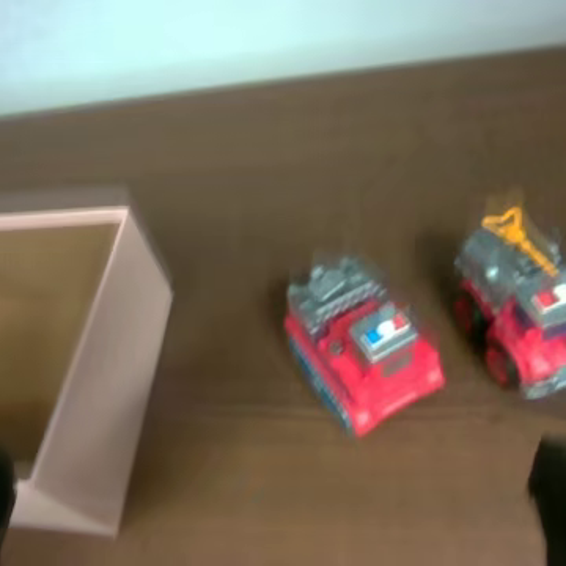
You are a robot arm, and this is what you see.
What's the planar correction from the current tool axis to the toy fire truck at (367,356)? Right by 2.2 inches; down by 3.1 inches
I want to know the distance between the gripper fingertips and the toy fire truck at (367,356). Roughly 7.4 inches
